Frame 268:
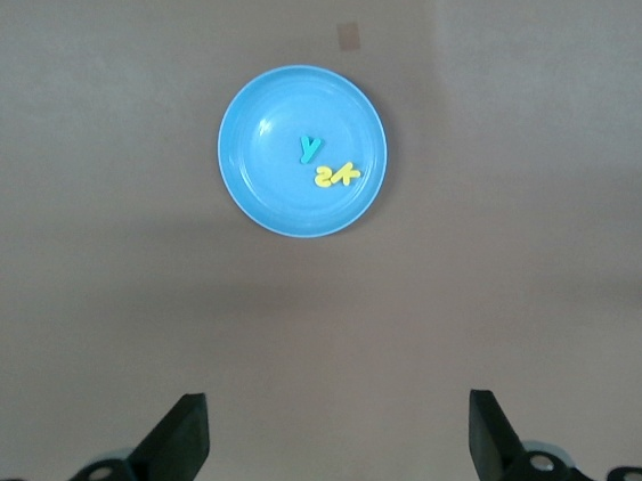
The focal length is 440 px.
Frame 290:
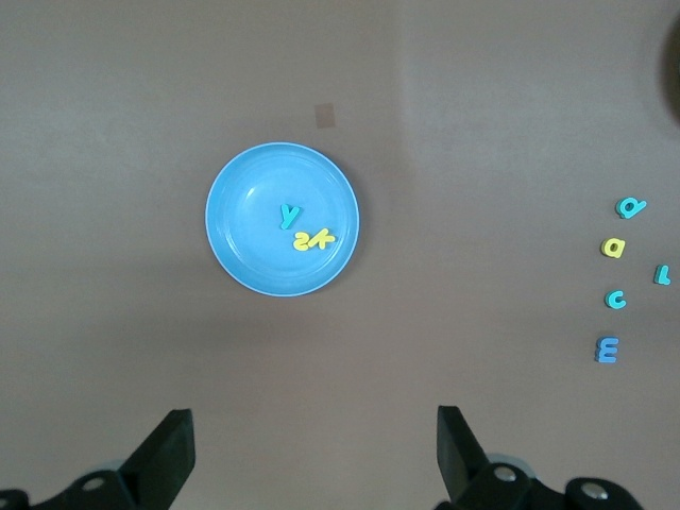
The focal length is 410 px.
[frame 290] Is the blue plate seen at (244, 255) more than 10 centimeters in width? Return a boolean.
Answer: true
